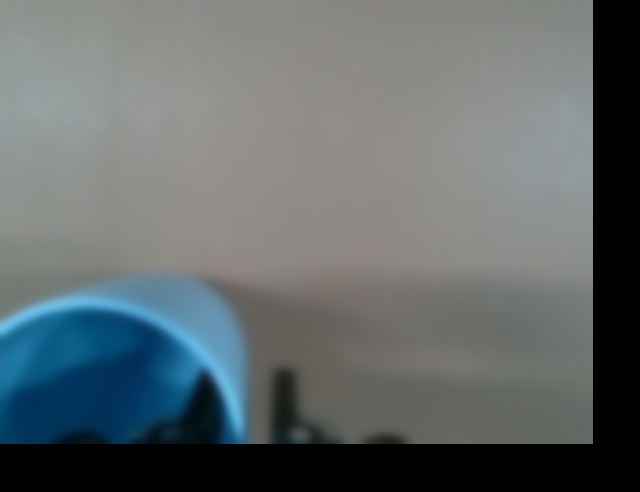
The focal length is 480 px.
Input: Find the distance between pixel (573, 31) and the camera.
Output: 22.0cm
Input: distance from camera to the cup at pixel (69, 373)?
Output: 16.8cm
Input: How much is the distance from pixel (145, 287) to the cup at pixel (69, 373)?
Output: 4.5cm
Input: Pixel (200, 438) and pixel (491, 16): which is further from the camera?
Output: pixel (491, 16)
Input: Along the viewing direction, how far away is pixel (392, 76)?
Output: 21.8cm
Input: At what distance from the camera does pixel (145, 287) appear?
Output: 16.0cm
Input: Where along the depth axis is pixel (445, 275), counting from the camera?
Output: 22.3cm
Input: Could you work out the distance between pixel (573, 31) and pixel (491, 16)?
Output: 3.8cm
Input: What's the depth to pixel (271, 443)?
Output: 11.5cm
